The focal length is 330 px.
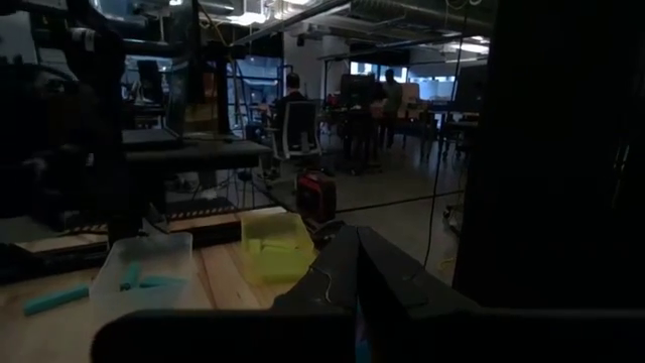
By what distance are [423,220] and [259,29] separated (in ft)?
13.097

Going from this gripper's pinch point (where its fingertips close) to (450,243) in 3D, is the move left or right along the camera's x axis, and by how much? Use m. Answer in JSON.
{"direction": "right", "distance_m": 1.042}

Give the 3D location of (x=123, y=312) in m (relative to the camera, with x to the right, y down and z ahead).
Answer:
(-0.276, 0.177, 0.442)

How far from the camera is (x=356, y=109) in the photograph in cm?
462.5

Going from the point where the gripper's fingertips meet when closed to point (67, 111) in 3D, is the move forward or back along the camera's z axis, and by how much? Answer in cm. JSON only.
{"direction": "forward", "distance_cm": 22.4}

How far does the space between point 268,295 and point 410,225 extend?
8.853 ft

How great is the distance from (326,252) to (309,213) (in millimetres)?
3036

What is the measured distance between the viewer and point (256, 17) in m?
5.067

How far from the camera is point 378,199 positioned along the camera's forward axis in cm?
375.9

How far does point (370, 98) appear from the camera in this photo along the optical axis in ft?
15.504

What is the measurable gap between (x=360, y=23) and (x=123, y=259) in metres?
5.523

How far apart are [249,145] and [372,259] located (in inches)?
43.69

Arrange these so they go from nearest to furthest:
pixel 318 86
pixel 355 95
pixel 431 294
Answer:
pixel 431 294 < pixel 355 95 < pixel 318 86

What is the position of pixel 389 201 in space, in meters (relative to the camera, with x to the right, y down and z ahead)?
(0.725, 0.211, 3.697)

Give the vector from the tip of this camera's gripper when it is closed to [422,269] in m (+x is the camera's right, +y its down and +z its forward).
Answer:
(0.011, 0.001, -0.037)

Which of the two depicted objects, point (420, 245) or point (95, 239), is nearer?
point (95, 239)

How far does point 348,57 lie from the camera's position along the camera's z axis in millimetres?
5325

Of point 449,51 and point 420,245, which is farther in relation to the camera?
point 449,51

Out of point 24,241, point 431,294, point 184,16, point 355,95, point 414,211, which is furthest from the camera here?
point 355,95

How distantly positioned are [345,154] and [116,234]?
425.1 cm

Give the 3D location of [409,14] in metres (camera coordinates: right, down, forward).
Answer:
(1.266, -2.517, 4.879)

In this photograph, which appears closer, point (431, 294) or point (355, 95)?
point (431, 294)

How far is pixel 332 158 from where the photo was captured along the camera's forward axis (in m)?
4.874

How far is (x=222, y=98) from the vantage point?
1.390 metres

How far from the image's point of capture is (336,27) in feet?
17.423

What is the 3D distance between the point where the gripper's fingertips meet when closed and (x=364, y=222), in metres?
3.017

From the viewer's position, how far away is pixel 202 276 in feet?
1.937
